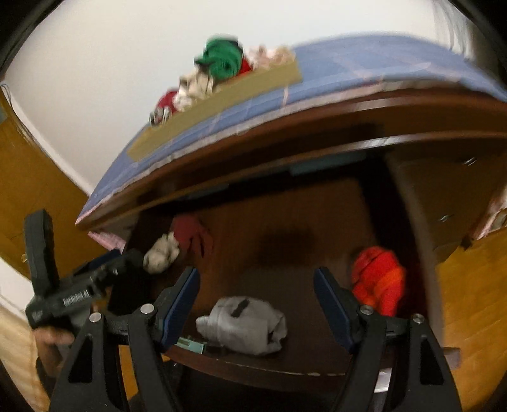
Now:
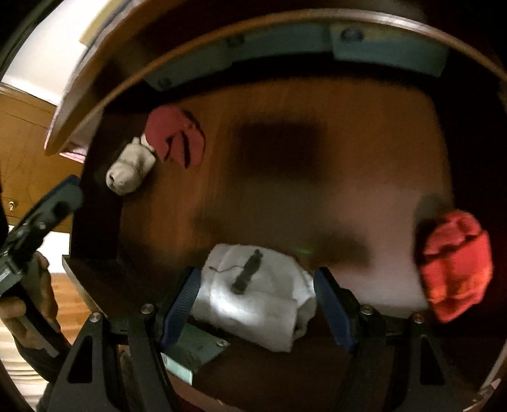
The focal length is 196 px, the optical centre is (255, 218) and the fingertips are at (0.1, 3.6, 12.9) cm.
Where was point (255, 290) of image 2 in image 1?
[245, 315]
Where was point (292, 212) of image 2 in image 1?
[267, 278]
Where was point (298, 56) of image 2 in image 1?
[269, 178]
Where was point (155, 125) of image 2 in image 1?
[181, 228]
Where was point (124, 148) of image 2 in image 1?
[156, 240]
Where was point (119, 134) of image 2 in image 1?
[149, 229]
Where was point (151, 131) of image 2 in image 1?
[178, 232]
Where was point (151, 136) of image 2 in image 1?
[178, 235]
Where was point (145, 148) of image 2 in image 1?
[172, 242]
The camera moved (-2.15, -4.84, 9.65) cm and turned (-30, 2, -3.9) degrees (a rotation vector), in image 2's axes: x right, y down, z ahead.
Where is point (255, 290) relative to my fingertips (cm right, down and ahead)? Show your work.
In image 1: (245, 315)
Lens distortion: too large to triangulate
Depth ~ 12.1 cm
Right of the camera ~ 0.0 cm
Down from the camera ~ 4.7 cm
Offset = (right, down, depth) - fingertips = (0.0, 4.7, 12.1) - (0.1, 3.6, 12.9) = (-0.1, 1.1, -0.8) cm
Would closing now pinch that exact spot? yes
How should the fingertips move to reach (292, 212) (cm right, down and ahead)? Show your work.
In image 1: (267, 278)
Lens distortion: too large to triangulate
Depth ~ 14.5 cm
Right of the camera = (x - centre x) * depth / focal length = (292 - 255) * 14.5 / 196 = 2.7 cm
Down from the camera = (y - centre y) * depth / focal length = (212 - 218) * 14.5 / 196 = -0.4 cm
Offset = (right, down, depth) - fingertips = (2.7, -0.4, 14.5) - (0.1, 3.6, 12.9) = (2.6, -4.0, 1.6) cm
Would closing now pinch that exact spot? no
